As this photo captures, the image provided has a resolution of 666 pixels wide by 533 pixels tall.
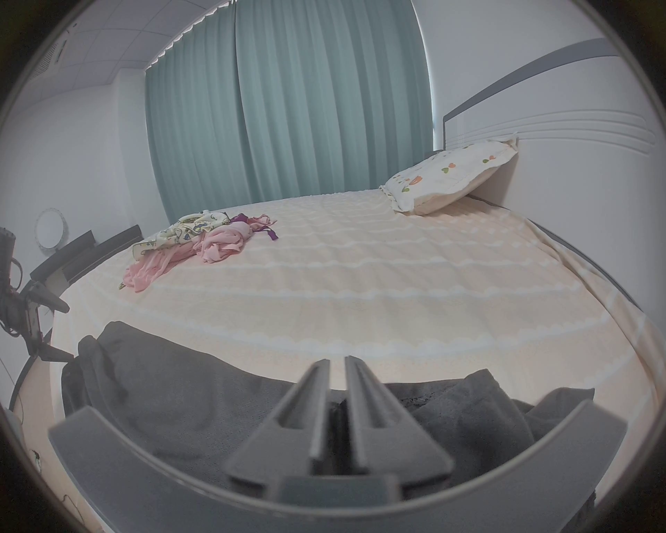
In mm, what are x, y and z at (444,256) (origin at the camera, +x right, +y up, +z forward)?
(183, 16, 266)

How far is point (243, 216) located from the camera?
1.747ft

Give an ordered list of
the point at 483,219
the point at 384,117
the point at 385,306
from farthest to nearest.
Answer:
the point at 384,117 → the point at 483,219 → the point at 385,306

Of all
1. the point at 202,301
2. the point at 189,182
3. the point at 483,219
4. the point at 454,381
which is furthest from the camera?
the point at 189,182

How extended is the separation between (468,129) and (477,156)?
1.140ft

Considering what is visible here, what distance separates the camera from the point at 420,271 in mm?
241

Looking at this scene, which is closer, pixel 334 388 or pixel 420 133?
pixel 334 388

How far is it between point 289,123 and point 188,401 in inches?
67.94

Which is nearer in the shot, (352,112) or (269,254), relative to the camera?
(269,254)

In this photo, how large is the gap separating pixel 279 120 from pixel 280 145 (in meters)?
0.212

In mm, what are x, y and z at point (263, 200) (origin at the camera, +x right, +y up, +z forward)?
(-663, 635, 1604)

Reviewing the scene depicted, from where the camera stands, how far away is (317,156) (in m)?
1.338

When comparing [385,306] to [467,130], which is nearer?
[385,306]

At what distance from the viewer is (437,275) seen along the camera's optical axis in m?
0.227

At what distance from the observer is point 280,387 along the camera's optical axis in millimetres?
119

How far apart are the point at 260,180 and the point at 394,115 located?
50.00 inches

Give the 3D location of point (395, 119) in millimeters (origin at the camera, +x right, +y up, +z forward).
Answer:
(484, 1122, 1087)

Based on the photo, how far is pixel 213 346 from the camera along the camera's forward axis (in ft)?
0.545

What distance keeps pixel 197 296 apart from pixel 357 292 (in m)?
0.259

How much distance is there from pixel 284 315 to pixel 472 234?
0.421 meters

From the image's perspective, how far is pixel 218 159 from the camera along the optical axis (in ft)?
4.575

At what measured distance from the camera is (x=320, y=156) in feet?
4.379

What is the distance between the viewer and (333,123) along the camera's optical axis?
46.31 inches
